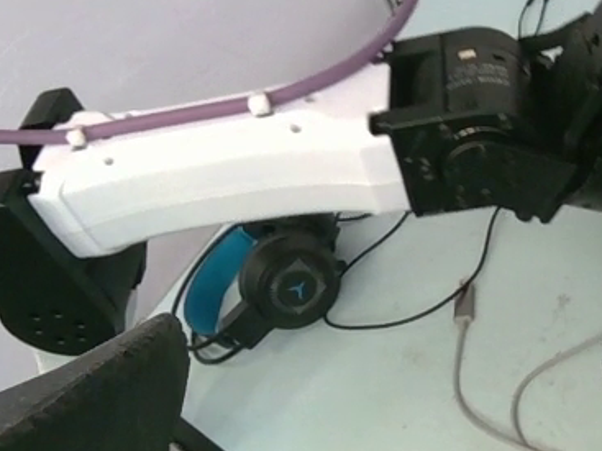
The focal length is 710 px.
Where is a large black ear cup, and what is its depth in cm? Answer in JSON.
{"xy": [291, 273], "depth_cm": 68.4}
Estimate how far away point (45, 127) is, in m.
0.35
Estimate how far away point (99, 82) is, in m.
0.85
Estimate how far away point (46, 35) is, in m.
0.80
